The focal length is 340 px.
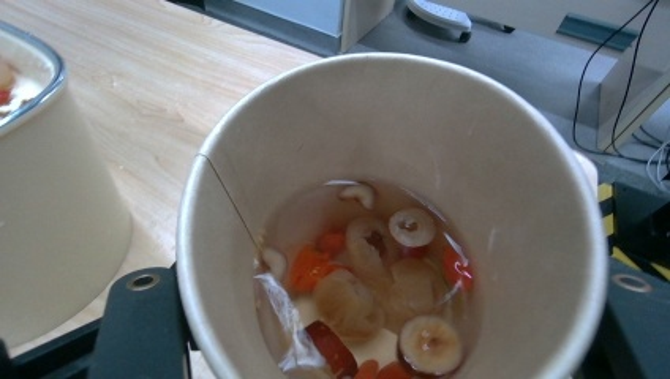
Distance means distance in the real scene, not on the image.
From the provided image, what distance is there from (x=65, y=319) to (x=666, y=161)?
1.78 meters

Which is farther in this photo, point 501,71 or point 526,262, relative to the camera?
point 501,71

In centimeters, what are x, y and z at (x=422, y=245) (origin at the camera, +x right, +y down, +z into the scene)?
(3.3, 2.1, 12.9)

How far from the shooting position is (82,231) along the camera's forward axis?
19.4cm

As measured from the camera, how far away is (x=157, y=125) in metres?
0.33

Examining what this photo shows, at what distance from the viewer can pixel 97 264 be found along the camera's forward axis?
21.3 cm

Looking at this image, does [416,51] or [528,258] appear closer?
[528,258]

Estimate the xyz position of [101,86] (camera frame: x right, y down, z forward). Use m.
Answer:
(-0.247, -0.110, 0.362)

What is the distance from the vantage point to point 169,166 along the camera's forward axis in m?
0.30

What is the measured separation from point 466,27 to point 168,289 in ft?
6.28

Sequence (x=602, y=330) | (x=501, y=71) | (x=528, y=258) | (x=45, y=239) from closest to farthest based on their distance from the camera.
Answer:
(x=602, y=330)
(x=528, y=258)
(x=45, y=239)
(x=501, y=71)

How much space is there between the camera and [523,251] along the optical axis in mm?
83

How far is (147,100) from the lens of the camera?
353mm

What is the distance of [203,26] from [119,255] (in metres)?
0.35

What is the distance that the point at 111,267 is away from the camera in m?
0.23

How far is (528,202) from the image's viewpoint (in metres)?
0.08

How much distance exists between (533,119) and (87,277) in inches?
9.72
